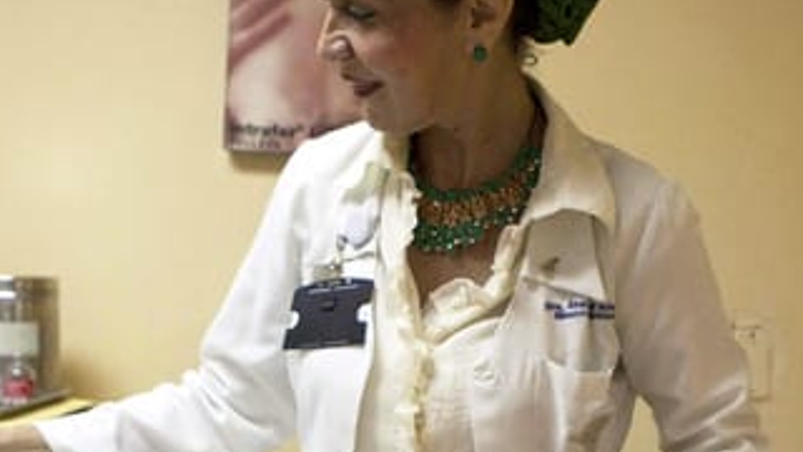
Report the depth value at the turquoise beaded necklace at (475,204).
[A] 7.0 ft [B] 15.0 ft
[A] 7.0 ft
